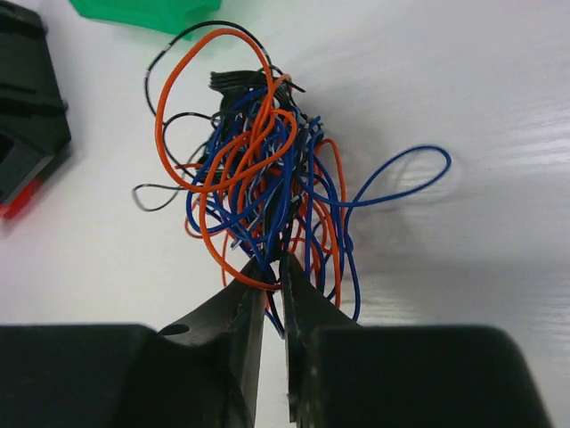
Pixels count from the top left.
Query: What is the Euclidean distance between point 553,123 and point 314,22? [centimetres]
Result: 11.9 centimetres.
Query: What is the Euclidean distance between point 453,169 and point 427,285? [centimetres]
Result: 5.2 centimetres.
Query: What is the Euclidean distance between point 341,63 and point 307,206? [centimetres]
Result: 7.8 centimetres.
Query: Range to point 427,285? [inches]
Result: 6.2 inches.
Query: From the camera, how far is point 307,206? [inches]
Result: 5.8 inches.
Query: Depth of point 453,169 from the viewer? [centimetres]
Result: 14.8 centimetres.
